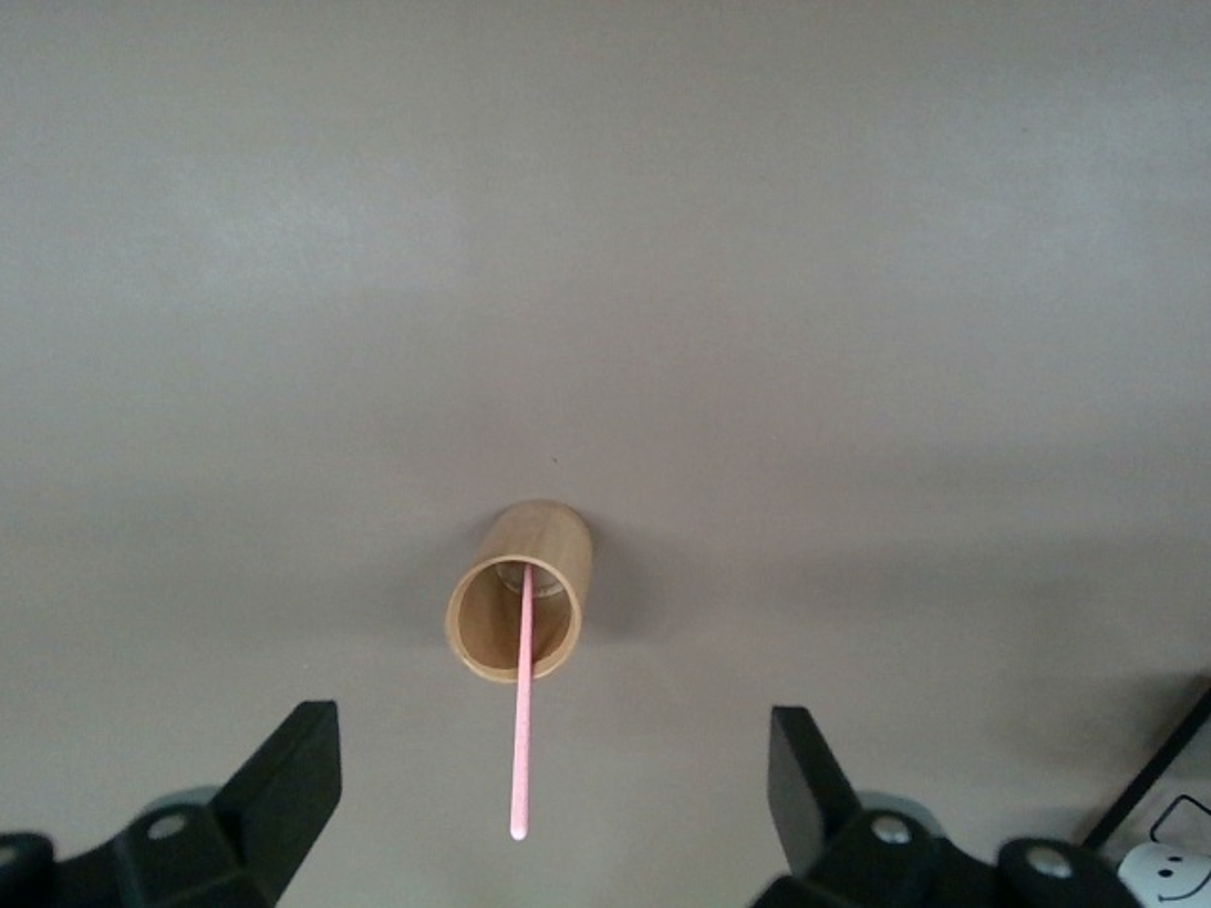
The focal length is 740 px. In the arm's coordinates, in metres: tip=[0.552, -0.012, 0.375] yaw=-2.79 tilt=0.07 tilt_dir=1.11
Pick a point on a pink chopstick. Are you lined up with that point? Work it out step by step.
Pink chopstick: pixel (519, 821)
Where the gripper would land: (618, 452)
Gap right in the image ≈ -0.046 m
Gap up in the image ≈ -0.160 m
Image right, in the arm's axes = (cos(yaw), sin(yaw)) = (cos(-2.79), sin(-2.79)) = (-0.939, -0.344)
Image up, in the arm's axes = (-sin(yaw), cos(yaw)) = (0.344, -0.939)
Move = gap right × image right + gap up × image up = -0.046 × (-0.939, -0.344) + (-0.160) × (0.344, -0.939) = (-0.012, 0.166) m
Goal = tip + move = (0.552, -0.012) + (-0.012, 0.166) = (0.540, 0.154) m
Length of the move = √((-0.012)² + 0.166²) = 0.166 m
Lined up (within 0.02 m)? 0.166 ≥ 0.02, so no
